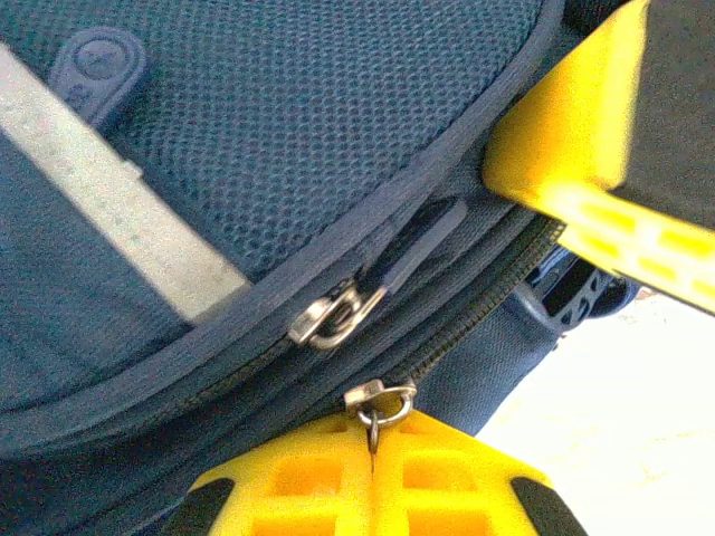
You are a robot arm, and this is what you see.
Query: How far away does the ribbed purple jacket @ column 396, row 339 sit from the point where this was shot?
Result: There isn't a ribbed purple jacket in this view.
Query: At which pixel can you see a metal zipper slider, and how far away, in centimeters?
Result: column 380, row 398, 7.8cm
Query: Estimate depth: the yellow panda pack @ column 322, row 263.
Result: I can't find the yellow panda pack in this picture.
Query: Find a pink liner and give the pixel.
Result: I can't answer that: there isn't a pink liner in the photo.
